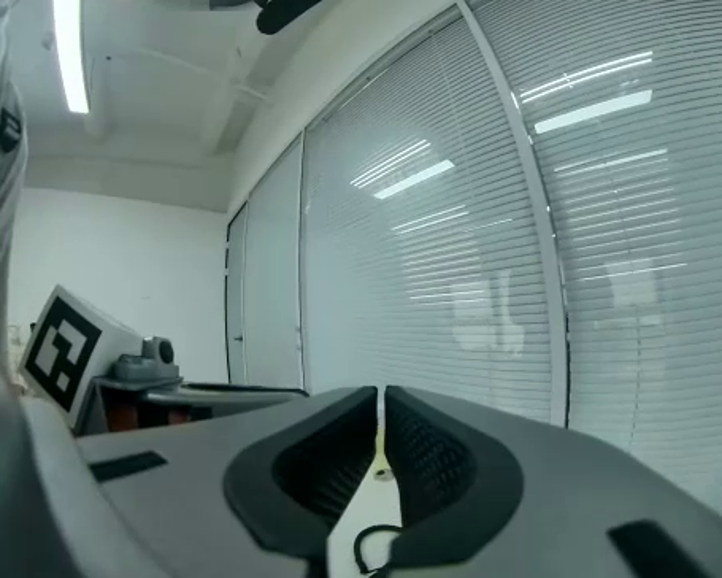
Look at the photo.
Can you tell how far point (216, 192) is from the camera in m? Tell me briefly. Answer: 2.9 m, roughly.
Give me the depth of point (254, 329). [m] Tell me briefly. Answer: Roughly 1.8 m from the viewpoint.
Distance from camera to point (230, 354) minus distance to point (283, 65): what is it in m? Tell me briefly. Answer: About 0.8 m further away.
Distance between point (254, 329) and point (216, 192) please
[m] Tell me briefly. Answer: Best guess: 2.2 m.
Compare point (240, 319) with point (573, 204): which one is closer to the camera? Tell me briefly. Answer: Pretty sure it's point (573, 204).
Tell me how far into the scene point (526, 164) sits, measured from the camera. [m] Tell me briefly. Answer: It's 0.4 m away.
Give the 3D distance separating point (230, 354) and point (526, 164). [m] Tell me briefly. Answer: Approximately 3.1 m.
